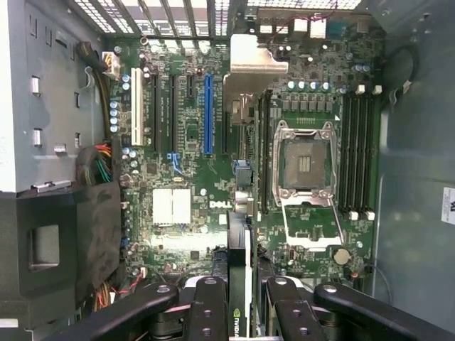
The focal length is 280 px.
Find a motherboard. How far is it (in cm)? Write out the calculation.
Pixel: (187, 149)
Opposite edges: (121, 155), (376, 155)
Span in pixels = 376 - 121 = 255 px
Actual span ≈ 30.3 cm
Depth = focal length · actual span / span in pixels = 280 · 30.3 / 255 = 33.3 cm
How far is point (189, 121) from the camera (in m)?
0.328
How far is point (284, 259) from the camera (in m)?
0.342
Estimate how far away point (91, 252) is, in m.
0.245
